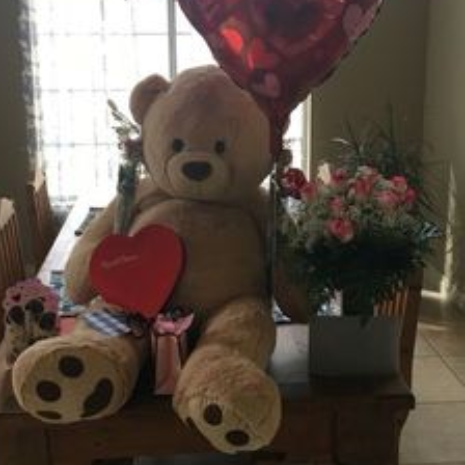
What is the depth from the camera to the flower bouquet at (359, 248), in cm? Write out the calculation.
Edges: (277, 235), (439, 235)
Actual size parallel to the image plane ≈ 28.7 cm
Size in pixels = 439 − 277 = 162 px
Focal length ≈ 710 px
Depth = focal length × actual size ÷ size in pixels = 710 × 28.7 ÷ 162 = 125.8 cm
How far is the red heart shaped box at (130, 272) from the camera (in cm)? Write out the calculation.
Edges: (150, 225), (150, 320)
Actual size parallel to the image plane ≈ 18.4 cm
Size in pixels = 320 − 225 = 95 px
Depth = focal length × actual size ÷ size in pixels = 710 × 18.4 ÷ 95 = 137.5 cm
